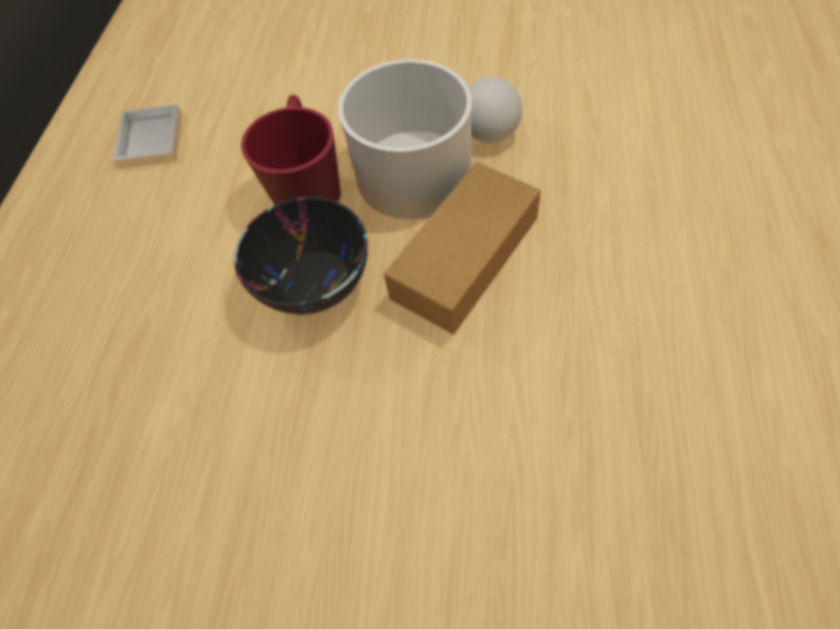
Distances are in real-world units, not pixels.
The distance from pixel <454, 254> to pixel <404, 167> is 8.2 cm.
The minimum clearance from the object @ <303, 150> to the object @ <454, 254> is 9.6 cm.
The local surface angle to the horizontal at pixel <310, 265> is 0 degrees.
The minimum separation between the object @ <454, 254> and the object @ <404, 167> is 0.7 cm.
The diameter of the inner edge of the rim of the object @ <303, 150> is 7.0 cm.
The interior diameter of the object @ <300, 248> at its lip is 10.0 cm.
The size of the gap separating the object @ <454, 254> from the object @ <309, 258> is 1.6 cm.
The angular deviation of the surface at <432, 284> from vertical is 90 degrees.
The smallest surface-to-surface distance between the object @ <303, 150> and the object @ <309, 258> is 1.0 cm.
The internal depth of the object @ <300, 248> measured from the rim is 4.5 cm.
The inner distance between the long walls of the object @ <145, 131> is 4.8 cm.
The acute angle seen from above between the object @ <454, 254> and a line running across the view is 56 degrees.
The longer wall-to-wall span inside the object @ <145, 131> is 6.1 cm.
